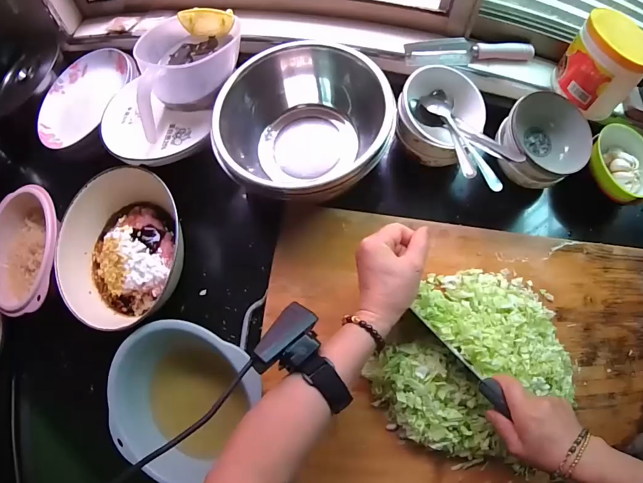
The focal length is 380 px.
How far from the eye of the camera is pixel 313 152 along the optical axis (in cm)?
54.3

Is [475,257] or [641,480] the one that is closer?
[641,480]

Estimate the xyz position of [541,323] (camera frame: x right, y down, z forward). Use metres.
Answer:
(0.260, 0.105, 0.396)

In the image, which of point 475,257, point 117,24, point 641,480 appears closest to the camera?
point 641,480

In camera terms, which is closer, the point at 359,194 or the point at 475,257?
the point at 475,257

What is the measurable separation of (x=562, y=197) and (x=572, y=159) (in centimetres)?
12.0

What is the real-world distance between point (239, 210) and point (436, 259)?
0.267 meters

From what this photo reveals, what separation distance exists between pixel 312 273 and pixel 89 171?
0.363 metres

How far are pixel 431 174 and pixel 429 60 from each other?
0.182 metres

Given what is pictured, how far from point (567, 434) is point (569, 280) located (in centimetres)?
23.0

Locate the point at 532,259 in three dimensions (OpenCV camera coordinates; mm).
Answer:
(272, 26, 437)

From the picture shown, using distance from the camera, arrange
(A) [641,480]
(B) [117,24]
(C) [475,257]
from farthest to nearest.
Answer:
(B) [117,24], (C) [475,257], (A) [641,480]

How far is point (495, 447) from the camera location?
1.181ft

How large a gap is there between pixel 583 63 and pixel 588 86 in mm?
31

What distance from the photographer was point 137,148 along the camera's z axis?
45.5 cm

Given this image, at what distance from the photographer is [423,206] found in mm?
574

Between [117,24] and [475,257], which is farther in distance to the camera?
[117,24]

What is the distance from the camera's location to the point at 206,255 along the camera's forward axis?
1.667 ft

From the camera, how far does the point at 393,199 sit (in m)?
0.580

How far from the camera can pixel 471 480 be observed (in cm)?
36.7

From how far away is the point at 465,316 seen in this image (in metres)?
0.408

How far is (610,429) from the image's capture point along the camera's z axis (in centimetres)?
35.7

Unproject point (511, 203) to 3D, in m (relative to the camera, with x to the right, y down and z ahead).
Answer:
(0.302, -0.059, 0.548)
